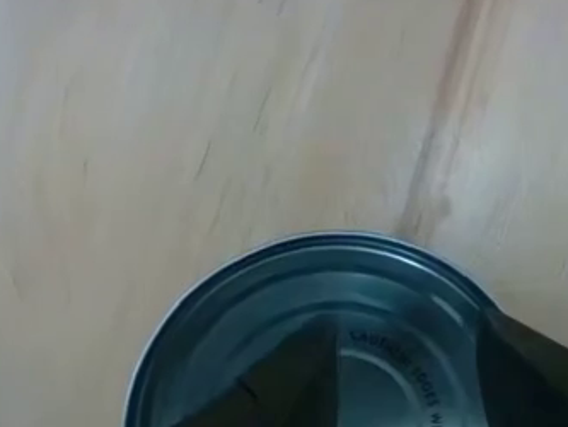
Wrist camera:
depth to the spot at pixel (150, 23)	0.144 meters
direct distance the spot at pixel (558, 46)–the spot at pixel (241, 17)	0.082 meters
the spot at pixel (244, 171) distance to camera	0.143 meters
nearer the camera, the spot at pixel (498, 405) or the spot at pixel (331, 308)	The spot at pixel (498, 405)
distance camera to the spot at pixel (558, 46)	0.137 meters
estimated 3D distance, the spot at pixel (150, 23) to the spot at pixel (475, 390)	0.115 meters
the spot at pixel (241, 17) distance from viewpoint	0.143 meters
